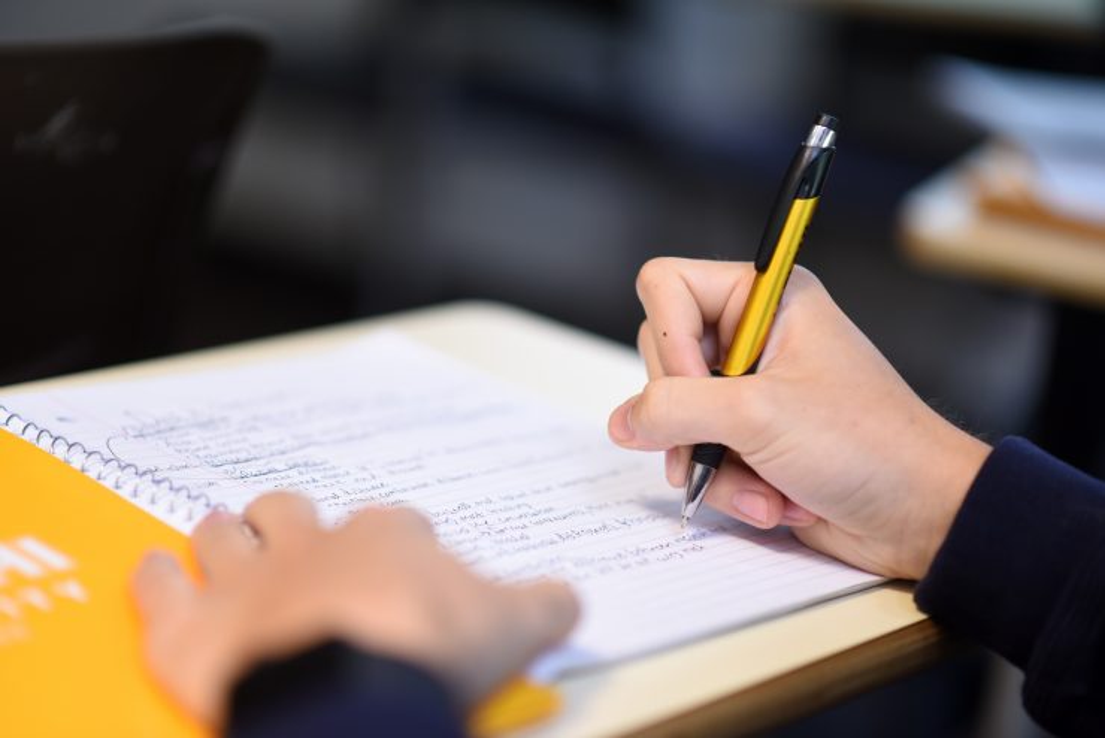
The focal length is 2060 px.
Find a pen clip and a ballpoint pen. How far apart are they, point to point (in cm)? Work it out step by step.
Pen clip: at (792, 191), depth ~ 62.1 cm
Ballpoint pen: at (769, 281), depth ~ 62.4 cm
Offset across the image ~ 2.8 cm
Depth offset = 62.4 - 62.1 = 0.3 cm
Straight-line distance = sqrt(offset across the image**2 + depth offset**2) = sqrt(2.8**2 + 0.3**2) = 2.8 cm
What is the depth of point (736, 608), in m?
0.58
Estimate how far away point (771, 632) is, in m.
0.57
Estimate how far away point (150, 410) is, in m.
0.67
